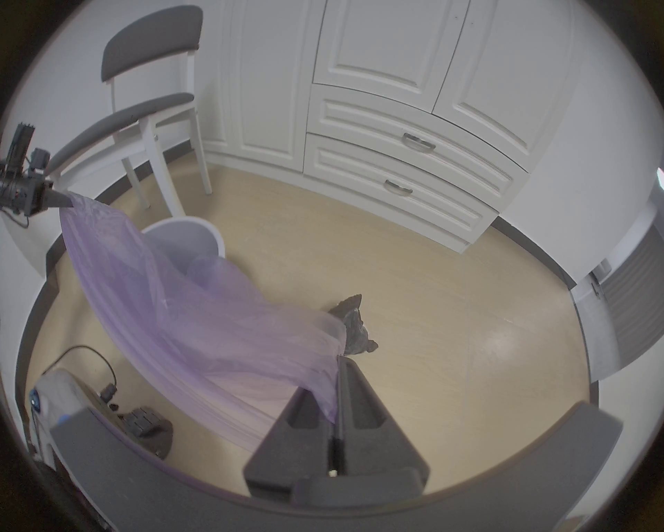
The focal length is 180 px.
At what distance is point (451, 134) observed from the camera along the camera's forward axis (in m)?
0.411

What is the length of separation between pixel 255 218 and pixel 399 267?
0.553 meters

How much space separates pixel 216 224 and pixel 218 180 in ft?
1.160

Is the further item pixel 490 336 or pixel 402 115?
pixel 490 336

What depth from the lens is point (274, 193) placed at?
0.742 meters

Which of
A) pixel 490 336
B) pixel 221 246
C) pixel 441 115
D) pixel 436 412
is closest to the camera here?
pixel 221 246

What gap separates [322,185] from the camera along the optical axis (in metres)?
0.754

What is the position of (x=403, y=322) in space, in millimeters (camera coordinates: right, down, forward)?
(203, 159, 480)

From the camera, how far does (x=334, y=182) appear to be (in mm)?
710

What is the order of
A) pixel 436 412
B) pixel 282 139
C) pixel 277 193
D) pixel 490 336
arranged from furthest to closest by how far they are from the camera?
1. pixel 277 193
2. pixel 282 139
3. pixel 490 336
4. pixel 436 412

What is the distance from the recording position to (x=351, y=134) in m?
0.534

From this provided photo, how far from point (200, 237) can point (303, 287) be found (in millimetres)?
288

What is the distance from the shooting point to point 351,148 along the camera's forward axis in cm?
57.4

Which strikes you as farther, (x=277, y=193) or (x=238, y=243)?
(x=277, y=193)

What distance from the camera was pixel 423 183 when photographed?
56.7 cm

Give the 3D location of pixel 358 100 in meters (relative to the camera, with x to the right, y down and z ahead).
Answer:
(0.081, -0.525, 0.441)

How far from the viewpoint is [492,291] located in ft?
2.049

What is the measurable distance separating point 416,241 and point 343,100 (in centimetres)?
59.6

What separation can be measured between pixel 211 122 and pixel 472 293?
1.424 m

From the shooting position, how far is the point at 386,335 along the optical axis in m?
0.449

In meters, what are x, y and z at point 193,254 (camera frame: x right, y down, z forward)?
(-0.284, -0.024, 0.311)

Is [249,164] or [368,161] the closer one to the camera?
[368,161]

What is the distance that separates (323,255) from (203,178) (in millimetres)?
615
